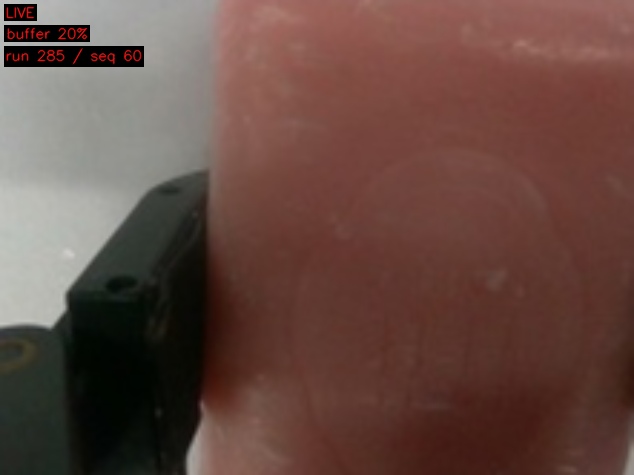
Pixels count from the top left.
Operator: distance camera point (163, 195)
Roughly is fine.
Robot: 102 millimetres.
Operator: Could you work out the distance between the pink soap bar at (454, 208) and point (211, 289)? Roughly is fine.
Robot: 29 millimetres.
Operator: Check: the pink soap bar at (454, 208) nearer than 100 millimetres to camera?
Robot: Yes.
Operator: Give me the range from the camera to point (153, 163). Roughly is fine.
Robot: 103 millimetres.
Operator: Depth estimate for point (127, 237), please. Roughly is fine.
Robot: 79 millimetres.
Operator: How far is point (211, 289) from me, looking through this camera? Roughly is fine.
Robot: 81 millimetres.
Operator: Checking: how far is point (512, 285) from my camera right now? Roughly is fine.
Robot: 74 millimetres.
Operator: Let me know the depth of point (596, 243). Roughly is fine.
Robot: 74 millimetres.
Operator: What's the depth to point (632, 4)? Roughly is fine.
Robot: 69 millimetres.
